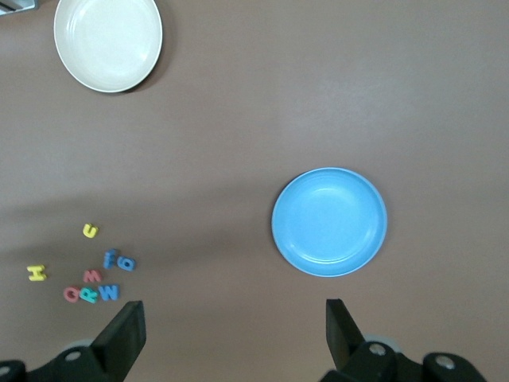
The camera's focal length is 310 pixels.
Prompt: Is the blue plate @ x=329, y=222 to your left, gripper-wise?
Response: Nope.

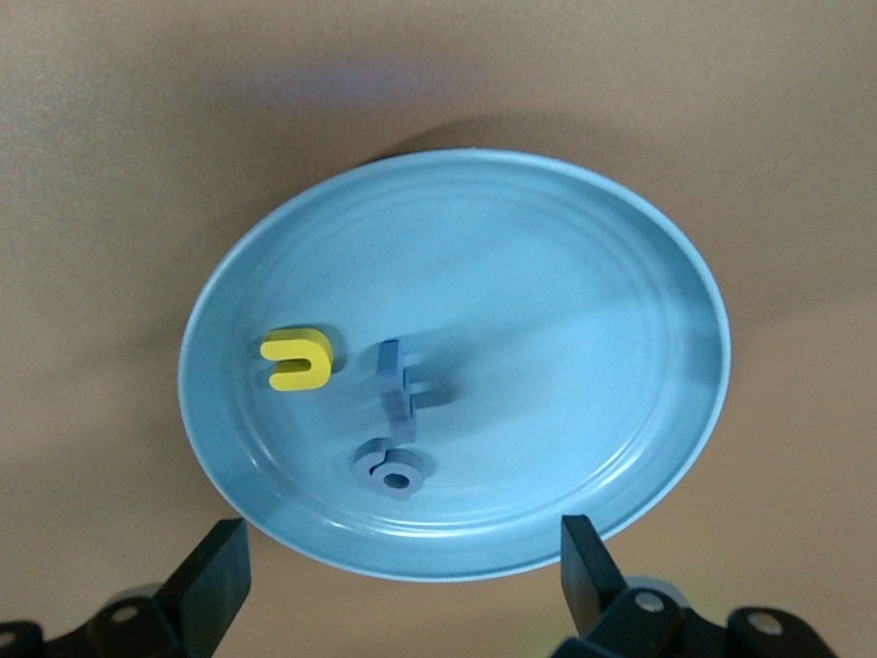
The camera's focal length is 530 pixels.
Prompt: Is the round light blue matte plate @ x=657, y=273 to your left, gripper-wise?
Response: Nope.

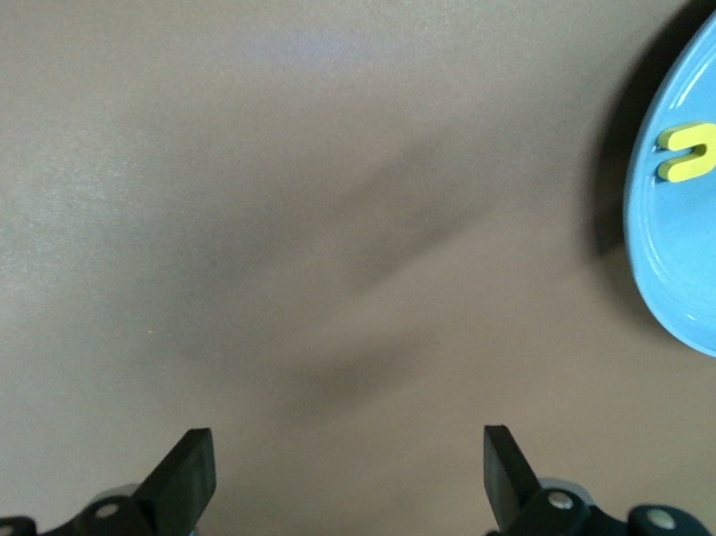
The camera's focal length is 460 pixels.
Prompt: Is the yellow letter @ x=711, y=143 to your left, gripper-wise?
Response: Nope.

